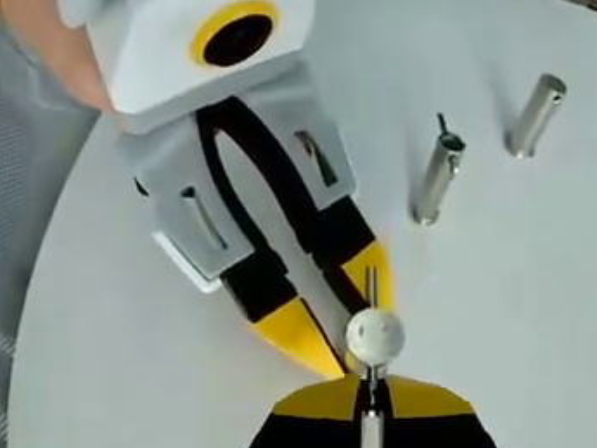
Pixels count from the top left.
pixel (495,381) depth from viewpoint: 15.4 centimeters
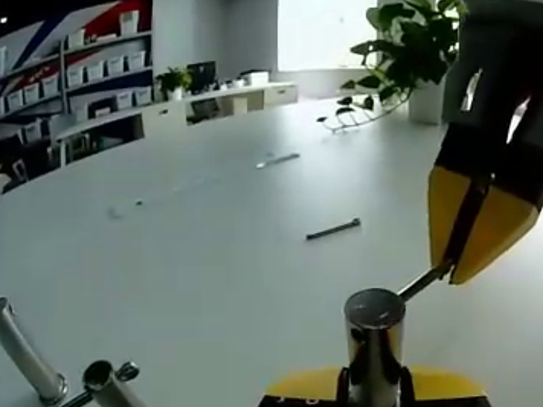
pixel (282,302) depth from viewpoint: 19.8 centimeters
